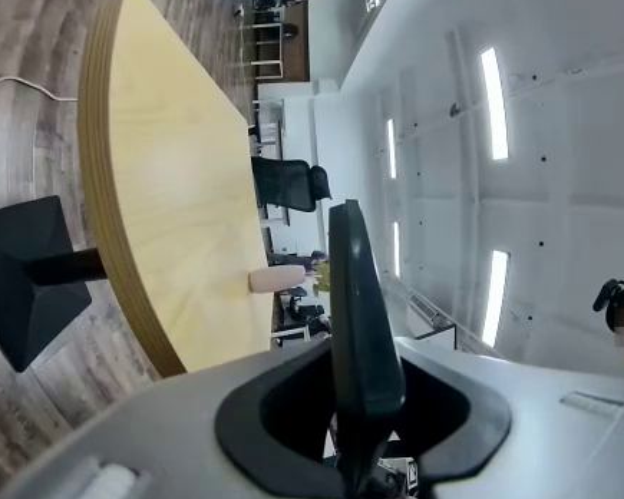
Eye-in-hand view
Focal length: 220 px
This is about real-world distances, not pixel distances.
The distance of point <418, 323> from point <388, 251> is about 6.8 feet.
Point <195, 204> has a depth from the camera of 1.0 feet.
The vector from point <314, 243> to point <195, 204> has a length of 17.1 feet.
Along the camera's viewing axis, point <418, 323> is 13.5 feet out.
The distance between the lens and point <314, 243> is 18.1 feet.
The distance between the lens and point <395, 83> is 13.6 feet.
